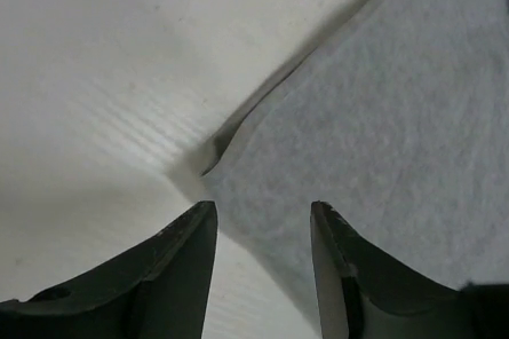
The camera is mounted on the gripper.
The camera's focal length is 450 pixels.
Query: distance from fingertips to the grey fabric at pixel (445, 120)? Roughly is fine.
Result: 0.20 m
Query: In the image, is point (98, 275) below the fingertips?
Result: yes
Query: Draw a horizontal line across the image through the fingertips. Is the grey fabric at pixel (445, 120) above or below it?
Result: above
